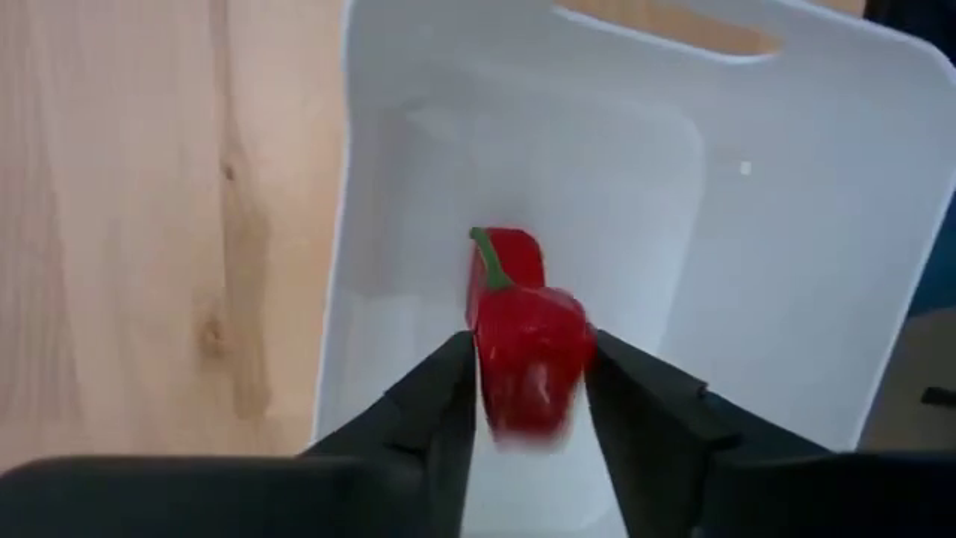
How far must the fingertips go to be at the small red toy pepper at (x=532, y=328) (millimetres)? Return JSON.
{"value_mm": 23}

